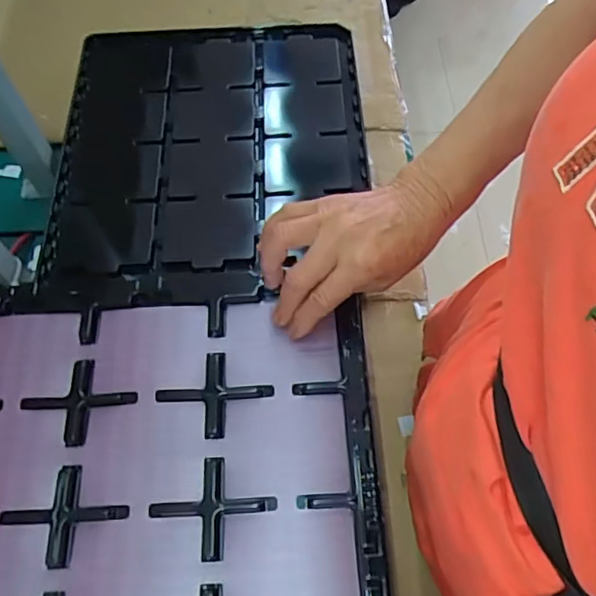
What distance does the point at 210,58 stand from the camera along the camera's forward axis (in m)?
0.685

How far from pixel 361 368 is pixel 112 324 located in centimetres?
20.6

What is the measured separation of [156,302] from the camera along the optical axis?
457 millimetres

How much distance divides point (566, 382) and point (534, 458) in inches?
2.69

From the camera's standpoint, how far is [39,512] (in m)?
0.389

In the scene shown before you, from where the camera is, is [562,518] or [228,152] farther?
[228,152]

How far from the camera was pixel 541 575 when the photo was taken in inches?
10.38

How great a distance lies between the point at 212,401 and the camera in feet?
1.379

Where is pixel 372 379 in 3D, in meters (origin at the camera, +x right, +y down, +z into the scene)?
(0.073, 0.080, 0.537)

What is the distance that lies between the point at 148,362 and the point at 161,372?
1.4 cm

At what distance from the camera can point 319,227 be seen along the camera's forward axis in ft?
1.287

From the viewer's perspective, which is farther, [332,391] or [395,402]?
[395,402]

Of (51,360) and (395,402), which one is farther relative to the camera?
(395,402)

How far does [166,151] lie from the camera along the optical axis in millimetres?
627

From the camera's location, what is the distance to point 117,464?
402 millimetres

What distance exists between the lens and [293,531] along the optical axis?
37.4 centimetres

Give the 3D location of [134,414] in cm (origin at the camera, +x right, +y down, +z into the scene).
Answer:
(-12.4, 8.8, 41.8)

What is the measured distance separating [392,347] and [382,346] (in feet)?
0.035

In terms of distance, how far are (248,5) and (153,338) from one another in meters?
0.727

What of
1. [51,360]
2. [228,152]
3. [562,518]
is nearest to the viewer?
[562,518]

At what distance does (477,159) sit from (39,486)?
1.294 ft

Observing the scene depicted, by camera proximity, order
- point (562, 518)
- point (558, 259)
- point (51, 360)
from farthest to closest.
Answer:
1. point (51, 360)
2. point (562, 518)
3. point (558, 259)

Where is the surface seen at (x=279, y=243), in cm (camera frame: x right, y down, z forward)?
(-1.3, -3.9, 39.8)
